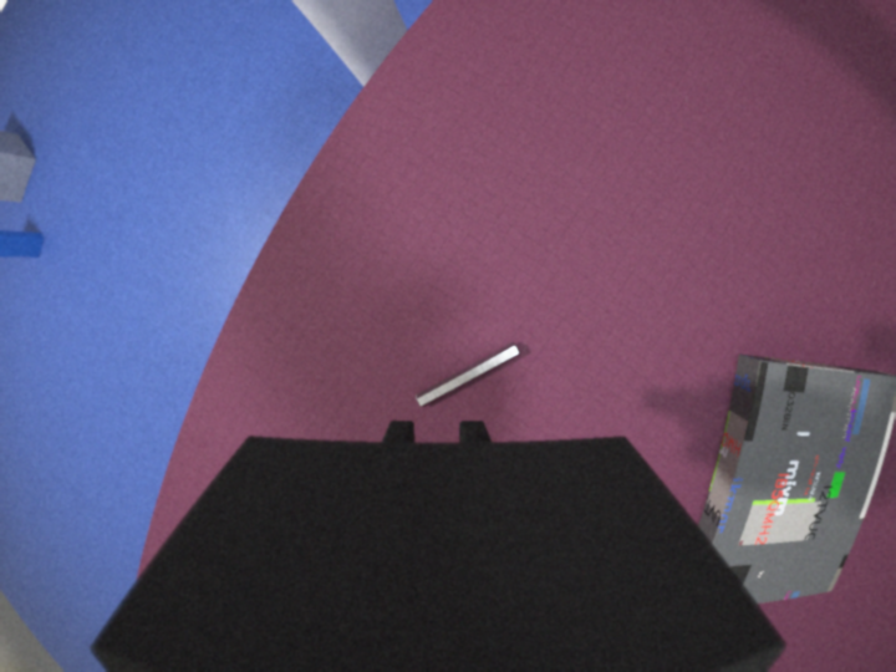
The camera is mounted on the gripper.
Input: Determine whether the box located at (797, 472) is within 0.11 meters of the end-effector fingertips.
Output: no
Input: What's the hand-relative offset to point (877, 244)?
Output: right 0.332 meters, up 0.085 meters, forward 0.076 meters
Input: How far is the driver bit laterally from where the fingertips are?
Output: right 0.019 meters
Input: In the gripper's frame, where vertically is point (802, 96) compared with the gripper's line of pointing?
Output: up 0.188 meters
